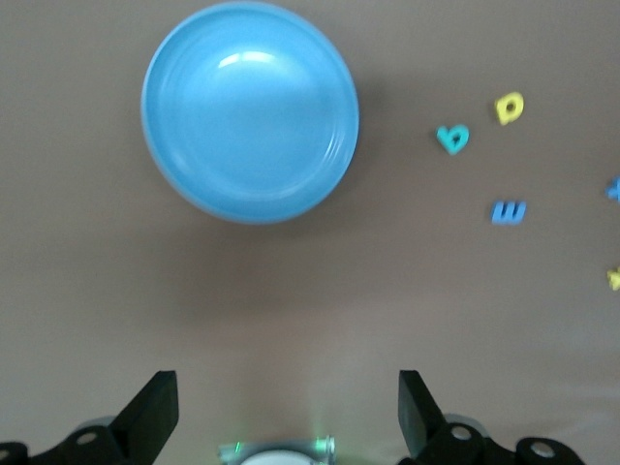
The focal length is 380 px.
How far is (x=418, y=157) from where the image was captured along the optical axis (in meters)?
0.395

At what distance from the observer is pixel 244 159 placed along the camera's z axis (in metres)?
0.379

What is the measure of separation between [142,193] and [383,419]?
0.486m

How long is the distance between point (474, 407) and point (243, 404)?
35.9 centimetres

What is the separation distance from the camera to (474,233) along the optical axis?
0.441m

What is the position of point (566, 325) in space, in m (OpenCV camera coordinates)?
(0.353, 0.124, 0.518)

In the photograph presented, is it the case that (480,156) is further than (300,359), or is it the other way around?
(300,359)

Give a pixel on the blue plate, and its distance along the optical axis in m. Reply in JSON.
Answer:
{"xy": [250, 112], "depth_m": 0.359}

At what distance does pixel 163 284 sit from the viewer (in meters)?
0.451

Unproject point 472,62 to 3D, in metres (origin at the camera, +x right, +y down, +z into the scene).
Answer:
(0.151, -0.166, 0.354)

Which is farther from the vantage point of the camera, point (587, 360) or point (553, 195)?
point (587, 360)

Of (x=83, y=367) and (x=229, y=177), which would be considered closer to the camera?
(x=229, y=177)

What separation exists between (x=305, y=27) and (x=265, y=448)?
1.979 ft

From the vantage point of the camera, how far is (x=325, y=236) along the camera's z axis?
433 millimetres

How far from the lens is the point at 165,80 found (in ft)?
1.098

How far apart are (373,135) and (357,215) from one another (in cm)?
9.0

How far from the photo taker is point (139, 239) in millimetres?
422

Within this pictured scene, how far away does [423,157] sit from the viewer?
0.395 metres
